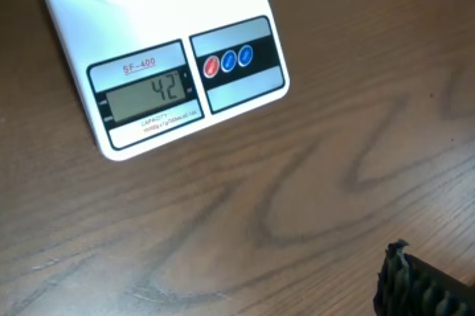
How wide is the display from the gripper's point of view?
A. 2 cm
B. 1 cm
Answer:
A
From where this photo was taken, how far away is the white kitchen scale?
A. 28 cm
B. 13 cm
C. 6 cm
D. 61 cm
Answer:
A
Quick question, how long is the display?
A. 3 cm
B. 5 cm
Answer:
B
